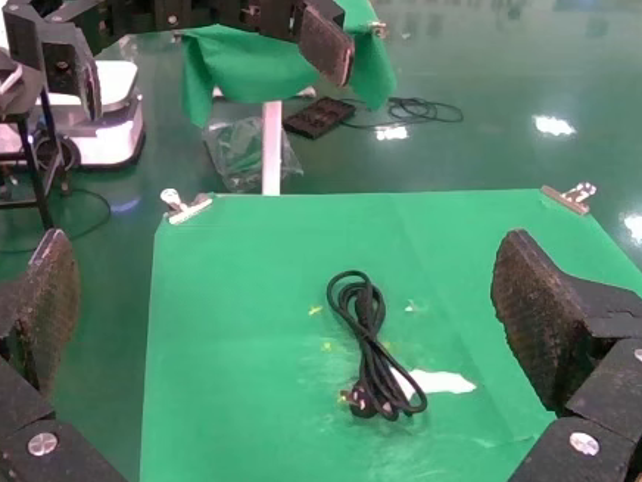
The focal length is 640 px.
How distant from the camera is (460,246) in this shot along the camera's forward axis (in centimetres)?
85.3

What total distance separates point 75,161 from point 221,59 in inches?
30.68

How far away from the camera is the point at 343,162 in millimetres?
2559

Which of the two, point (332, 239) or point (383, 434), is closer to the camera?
point (383, 434)

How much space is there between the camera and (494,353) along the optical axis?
0.708m

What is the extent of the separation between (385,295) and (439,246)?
12.5 centimetres

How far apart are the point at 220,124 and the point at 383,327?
184.7cm

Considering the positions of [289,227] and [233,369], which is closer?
[233,369]

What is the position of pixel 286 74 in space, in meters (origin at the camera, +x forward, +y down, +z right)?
(1.862, -0.488, -0.105)

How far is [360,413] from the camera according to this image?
2.051 ft

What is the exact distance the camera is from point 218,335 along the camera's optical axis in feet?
2.280

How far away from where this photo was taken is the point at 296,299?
749mm

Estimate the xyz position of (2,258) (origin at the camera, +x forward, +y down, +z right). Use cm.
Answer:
(184.3, 5.6, -96.4)

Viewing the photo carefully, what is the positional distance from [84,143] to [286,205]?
159.6cm

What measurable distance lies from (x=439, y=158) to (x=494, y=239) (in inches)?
70.16

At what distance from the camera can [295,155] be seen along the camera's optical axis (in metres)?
2.586

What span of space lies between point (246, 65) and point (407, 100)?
52.51 inches

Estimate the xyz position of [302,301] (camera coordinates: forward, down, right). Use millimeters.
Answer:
(747, 69, -24)

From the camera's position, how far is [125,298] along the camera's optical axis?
5.842ft

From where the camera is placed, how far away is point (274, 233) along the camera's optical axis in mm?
843

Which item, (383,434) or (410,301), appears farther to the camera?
(410,301)
